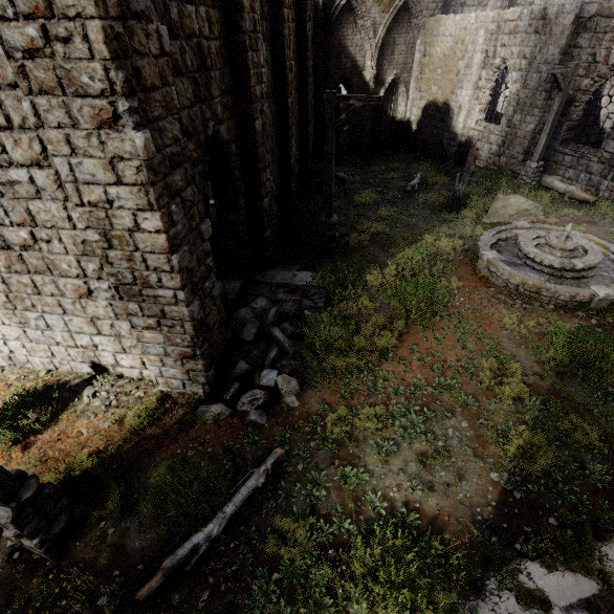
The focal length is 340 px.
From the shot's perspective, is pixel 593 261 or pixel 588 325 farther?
pixel 593 261

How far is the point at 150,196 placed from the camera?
450 centimetres

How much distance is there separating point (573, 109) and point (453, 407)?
1623 cm

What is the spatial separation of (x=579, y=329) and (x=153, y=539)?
979 centimetres

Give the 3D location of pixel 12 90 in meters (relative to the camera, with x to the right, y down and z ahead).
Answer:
(-3.69, -2.70, 4.22)

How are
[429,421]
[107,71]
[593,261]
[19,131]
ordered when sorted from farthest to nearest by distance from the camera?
[593,261] > [429,421] > [19,131] > [107,71]

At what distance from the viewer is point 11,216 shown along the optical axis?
541 cm

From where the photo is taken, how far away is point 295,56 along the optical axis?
14450 millimetres

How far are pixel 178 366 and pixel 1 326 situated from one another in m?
4.21

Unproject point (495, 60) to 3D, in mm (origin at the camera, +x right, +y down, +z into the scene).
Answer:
(9745, -12769, 17719)

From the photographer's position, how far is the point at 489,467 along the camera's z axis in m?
5.62

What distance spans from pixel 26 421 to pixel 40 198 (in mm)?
4418

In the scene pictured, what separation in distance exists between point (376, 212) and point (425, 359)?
8665mm

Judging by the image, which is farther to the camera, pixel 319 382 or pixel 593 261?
pixel 593 261

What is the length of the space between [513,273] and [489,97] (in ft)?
50.4

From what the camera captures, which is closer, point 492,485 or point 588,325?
point 492,485

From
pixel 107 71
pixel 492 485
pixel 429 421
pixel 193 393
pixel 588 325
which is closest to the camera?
pixel 107 71

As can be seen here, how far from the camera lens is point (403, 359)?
24.8 feet

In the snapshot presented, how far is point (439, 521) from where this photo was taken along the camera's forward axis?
16.5ft

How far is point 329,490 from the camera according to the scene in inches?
215

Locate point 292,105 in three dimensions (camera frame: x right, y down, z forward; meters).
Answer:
(-0.53, -7.48, 12.61)

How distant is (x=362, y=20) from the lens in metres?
19.4

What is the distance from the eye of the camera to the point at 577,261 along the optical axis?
9107 mm
